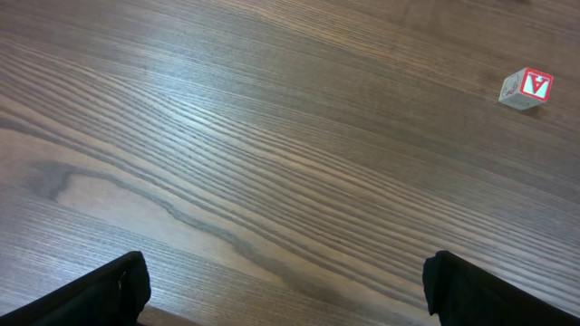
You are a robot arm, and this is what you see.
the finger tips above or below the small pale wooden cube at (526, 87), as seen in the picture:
Below
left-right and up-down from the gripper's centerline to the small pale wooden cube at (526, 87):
Right: 0.243 m, up: 0.011 m
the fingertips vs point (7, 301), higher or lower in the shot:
Higher
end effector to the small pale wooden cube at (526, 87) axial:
0.234 m
